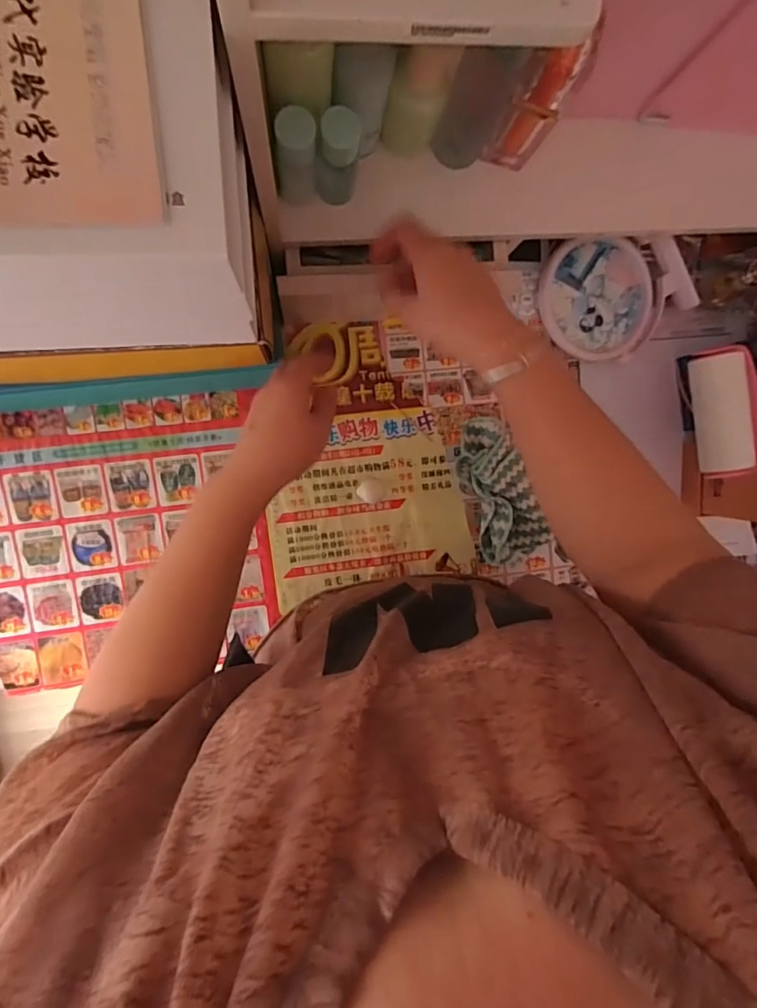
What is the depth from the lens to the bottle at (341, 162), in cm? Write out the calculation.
Opposite edges: (342, 105), (334, 205)
Actual span across the view ≈ 7.3 cm
Span in pixels = √((342 - 334)² + (205 - 105)²) = 100 px
Focal length ≈ 500 px
Depth = focal length × actual span / span in pixels = 500 × 7.3 / 100 = 36.5 cm
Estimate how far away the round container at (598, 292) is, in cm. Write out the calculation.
Opposite edges: (598, 236), (598, 362)
Actual span across the view ≈ 12.6 cm
Span in pixels = 362 - 236 = 126 px
Depth = focal length × actual span / span in pixels = 500 × 12.6 / 126 = 50.0 cm
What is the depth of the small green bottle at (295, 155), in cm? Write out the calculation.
Opposite edges: (295, 105), (295, 204)
Actual span across the view ≈ 7.1 cm
Span in pixels = 204 - 105 = 99 px
Depth = focal length × actual span / span in pixels = 500 × 7.1 / 99 = 35.9 cm
